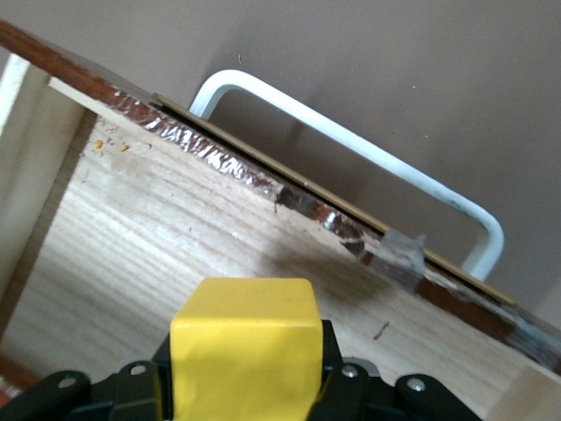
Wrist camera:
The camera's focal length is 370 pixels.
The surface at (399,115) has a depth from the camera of 30.9 cm.
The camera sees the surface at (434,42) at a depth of 29.5 cm.
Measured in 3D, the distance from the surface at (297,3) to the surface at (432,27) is 11.3 cm.
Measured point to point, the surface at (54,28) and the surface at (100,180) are 21.4 cm apart.
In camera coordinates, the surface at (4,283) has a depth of 23.8 cm.
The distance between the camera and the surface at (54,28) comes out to 33.7 cm.
